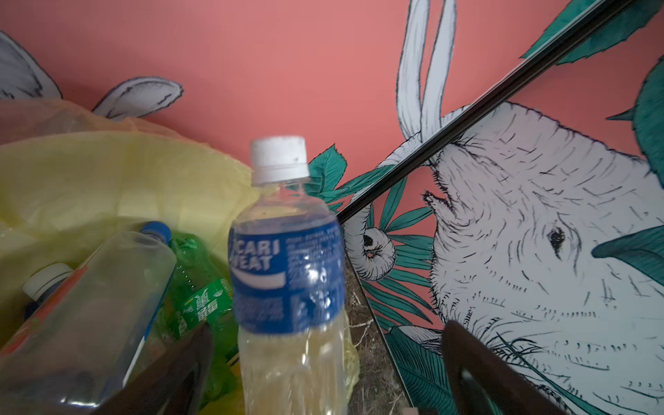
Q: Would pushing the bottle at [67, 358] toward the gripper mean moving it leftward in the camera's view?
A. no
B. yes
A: A
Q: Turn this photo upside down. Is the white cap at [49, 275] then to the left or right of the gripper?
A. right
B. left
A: A
